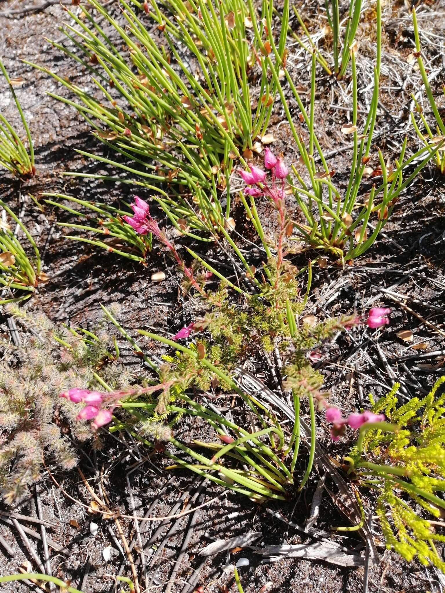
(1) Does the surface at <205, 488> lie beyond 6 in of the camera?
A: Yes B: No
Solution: A
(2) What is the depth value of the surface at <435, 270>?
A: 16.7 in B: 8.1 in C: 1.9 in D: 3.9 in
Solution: A
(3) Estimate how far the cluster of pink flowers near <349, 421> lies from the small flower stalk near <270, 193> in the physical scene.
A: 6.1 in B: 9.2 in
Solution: A
